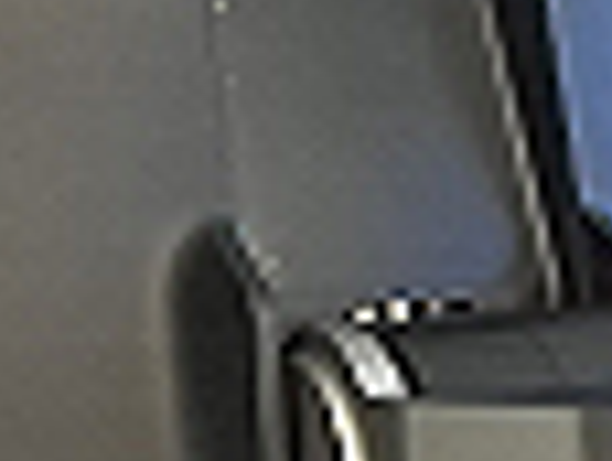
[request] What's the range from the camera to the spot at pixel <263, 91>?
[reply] The depth of the spot at pixel <263, 91> is 50.5 centimeters.
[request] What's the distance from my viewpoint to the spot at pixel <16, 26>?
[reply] From the lens, the spot at pixel <16, 26> is about 43.2 centimeters away.
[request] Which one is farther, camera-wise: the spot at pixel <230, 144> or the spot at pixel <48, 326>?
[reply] Of the spot at pixel <230, 144> and the spot at pixel <48, 326>, the one with the larger depth is the spot at pixel <230, 144>.
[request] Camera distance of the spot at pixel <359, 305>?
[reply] From the viewpoint of this photo, the spot at pixel <359, 305> is 48.0 centimeters away.
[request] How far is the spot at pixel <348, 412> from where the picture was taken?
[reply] The range from the camera to the spot at pixel <348, 412> is 35.7 centimeters.
